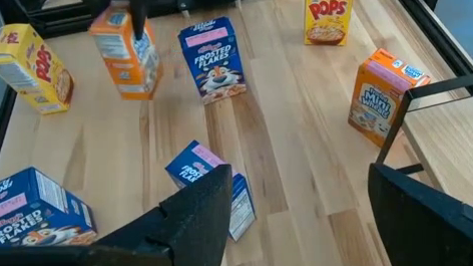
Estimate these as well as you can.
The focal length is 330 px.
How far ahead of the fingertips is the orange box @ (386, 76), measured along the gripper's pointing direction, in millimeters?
Around 270 millimeters forward.

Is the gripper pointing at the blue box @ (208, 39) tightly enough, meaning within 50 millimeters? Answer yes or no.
no

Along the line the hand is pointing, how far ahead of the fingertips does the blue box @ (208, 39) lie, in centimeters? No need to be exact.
Estimated 34 centimeters.

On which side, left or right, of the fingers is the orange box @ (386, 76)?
Should be right.

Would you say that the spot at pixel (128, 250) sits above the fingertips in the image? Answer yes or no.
No.

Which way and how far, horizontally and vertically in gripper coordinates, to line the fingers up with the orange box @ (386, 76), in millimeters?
Go 117 millimeters right and 27 millimeters down.

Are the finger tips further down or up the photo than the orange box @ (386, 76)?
The finger tips are further down in the photo.

